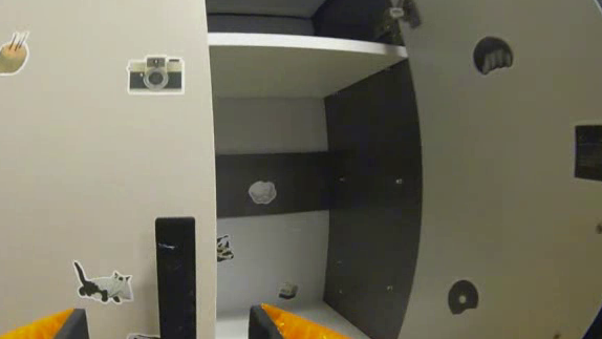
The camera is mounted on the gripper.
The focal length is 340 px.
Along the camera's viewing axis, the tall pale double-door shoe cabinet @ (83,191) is 9.0 in out.
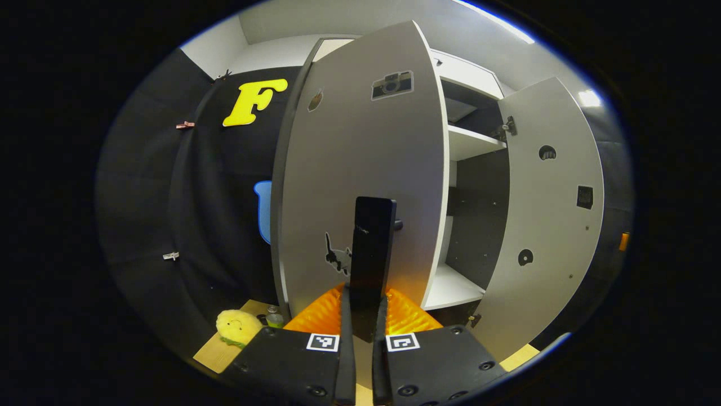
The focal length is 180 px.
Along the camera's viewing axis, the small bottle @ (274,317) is 10.0 in out.
